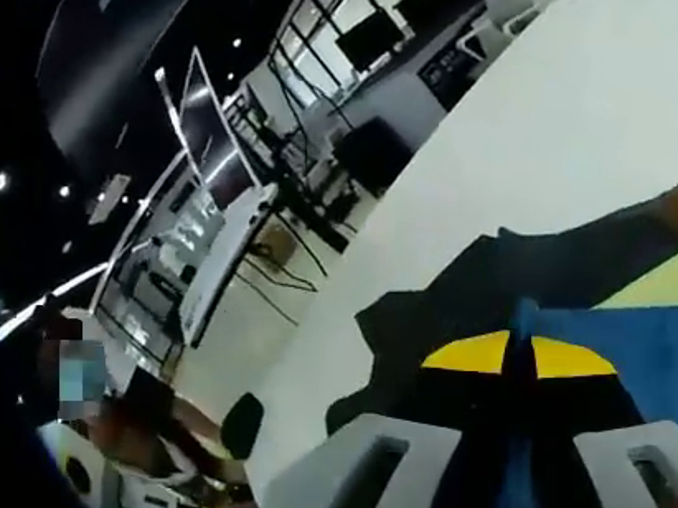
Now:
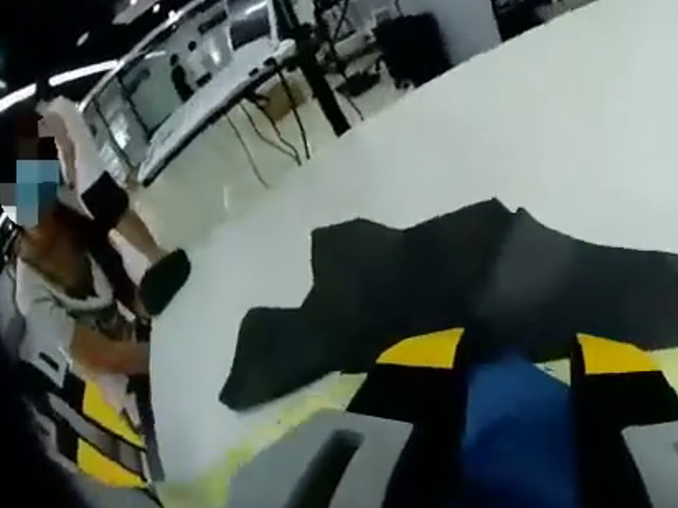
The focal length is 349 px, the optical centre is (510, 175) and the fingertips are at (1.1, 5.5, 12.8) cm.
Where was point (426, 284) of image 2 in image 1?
[457, 315]
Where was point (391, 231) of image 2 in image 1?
[418, 293]
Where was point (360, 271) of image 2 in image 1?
[408, 328]
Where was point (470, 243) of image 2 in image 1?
[479, 272]
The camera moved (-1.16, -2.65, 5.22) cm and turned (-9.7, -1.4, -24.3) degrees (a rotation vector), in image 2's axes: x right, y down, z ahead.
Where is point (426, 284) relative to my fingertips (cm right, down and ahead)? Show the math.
In image 1: (457, 315)
Lens distortion: small
Without the rotation = (457, 315) rotated by (9.7, 1.4, 24.3) degrees = (429, 221)
Parallax in y = 221 - 284 = -63 px
Pixels from centre = 221 - 175 = 46 px
Depth = (focal length × move down - pixels from centre × move ahead) / parallax = (349 × (-2.65) - 46 × 5.22) / (-63) = (-924.85 - 240.12) / (-63) = -1164.97 / (-63) = 18.5 cm
Right of the camera ≈ -4.7 cm
Down from the camera ≈ 6.1 cm
Offset = (right, down, depth) - fingertips = (-4.7, 6.1, 18.5) - (1.1, 5.5, 12.8) = (-5.8, 0.6, 5.7) cm
Would closing now pinch that exact spot? no
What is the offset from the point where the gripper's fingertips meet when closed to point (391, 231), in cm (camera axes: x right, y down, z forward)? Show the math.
In image 1: (418, 293)
Lens distortion: small
Without the rotation = (418, 293) rotated by (9.7, 1.4, 24.3) degrees = (403, 187)
Parallax in y = 187 - 231 = -44 px
Pixels from centre = 187 - 175 = 12 px
Depth = (focal length × move down - pixels from centre × move ahead) / parallax = (349 × (-2.65) - 12 × 5.22) / (-44) = (-924.85 - 62.64) / (-44) = -987.49 / (-44) = 22.4 cm
Right of the camera ≈ -8.1 cm
Down from the camera ≈ 3.8 cm
Offset = (right, down, depth) - fingertips = (-8.1, 3.8, 22.4) - (1.1, 5.5, 12.8) = (-9.2, -1.7, 9.6) cm
Would closing now pinch that exact spot? no
